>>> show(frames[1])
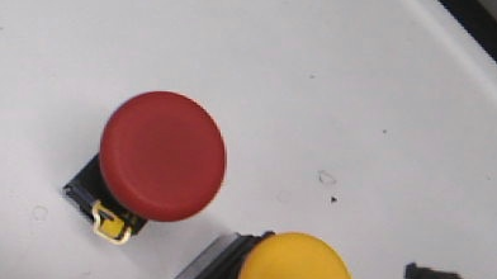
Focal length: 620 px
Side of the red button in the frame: left.
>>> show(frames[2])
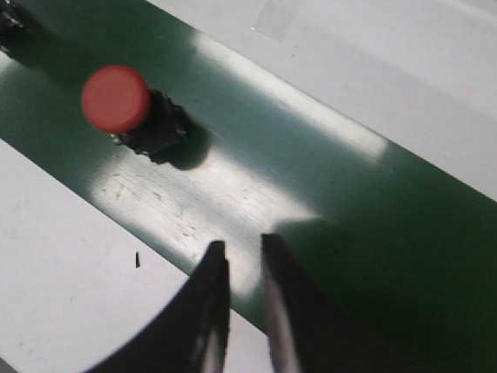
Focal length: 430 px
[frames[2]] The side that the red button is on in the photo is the left.
